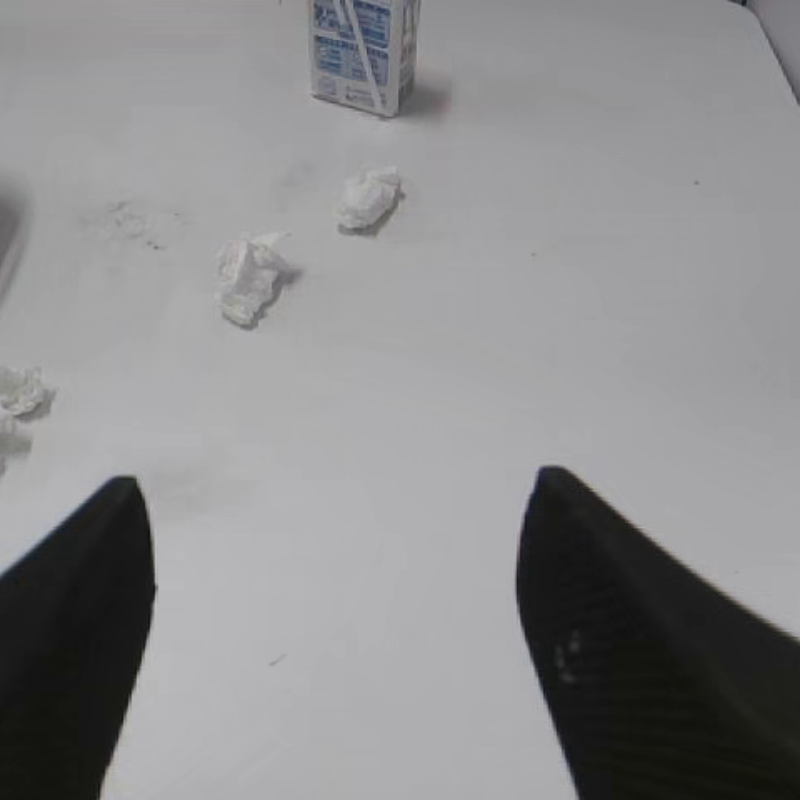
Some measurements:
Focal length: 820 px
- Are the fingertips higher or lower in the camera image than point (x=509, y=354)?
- lower
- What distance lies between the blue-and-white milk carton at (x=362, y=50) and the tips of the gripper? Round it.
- roughly 0.43 meters
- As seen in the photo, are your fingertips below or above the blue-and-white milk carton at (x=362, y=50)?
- below
